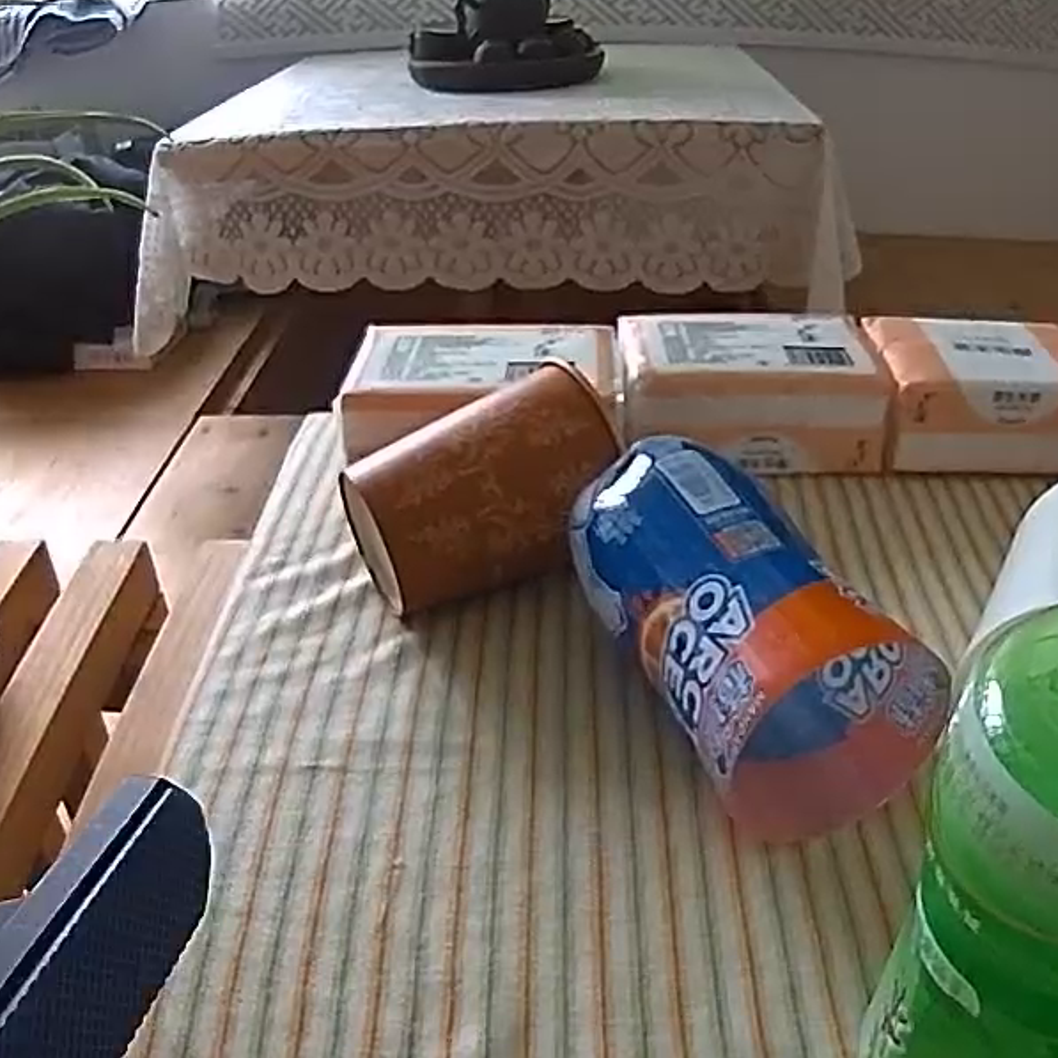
**If you convert top-origin pixel y to y-up coordinates using y' = height - y, which has the smaller y', the brown patterned cup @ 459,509 or the green bottle @ 1011,1028?
Options: the green bottle | the brown patterned cup**
the green bottle

**Picture a shutter sliding up over the image from the bottom. Which gets covered first: the brown patterned cup or the green bottle @ 1011,1028?
Options: the green bottle | the brown patterned cup**
the green bottle

**Consider two claims. First: the brown patterned cup is farther from the lens than the green bottle @ 1011,1028. Second: the green bottle @ 1011,1028 is farther from the lens than the brown patterned cup. Which one is wrong, the first claim or the second claim?
Options: the first claim | the second claim**
the second claim

**If this photo were mirrored by mistake, on which side of the green bottle @ 1011,1028 would the brown patterned cup appear, right or left?
Options: left | right**
right

**In the picture, if the brown patterned cup slid a little to the right, would the sideways gap between the brown patterned cup and the green bottle @ 1011,1028 widen?
Options: no | yes**
no

